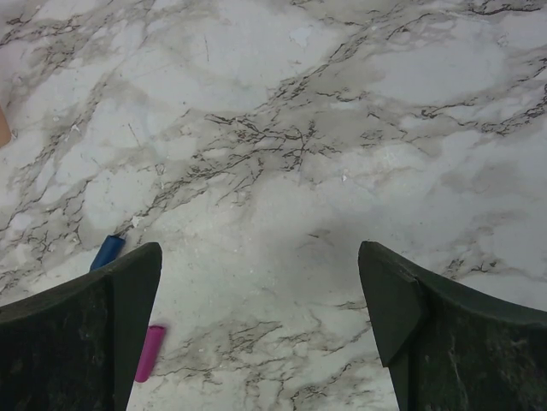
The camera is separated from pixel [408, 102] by 21 centimetres.
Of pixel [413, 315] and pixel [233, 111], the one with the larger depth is pixel [233, 111].
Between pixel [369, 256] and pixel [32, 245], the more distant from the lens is pixel [32, 245].
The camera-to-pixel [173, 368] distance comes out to 24 centimetres.
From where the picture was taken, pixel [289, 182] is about 23 centimetres away.
